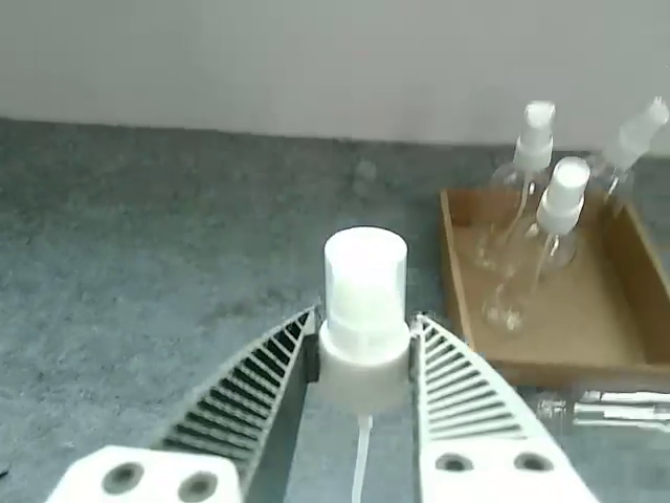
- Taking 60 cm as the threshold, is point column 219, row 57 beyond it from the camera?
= No
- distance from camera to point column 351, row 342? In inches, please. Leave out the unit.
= 4.6
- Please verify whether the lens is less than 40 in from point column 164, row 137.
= Yes
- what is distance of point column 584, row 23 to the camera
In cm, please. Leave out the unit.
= 38.7
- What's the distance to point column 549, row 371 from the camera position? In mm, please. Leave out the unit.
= 301
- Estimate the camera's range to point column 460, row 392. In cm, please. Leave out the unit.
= 9.6
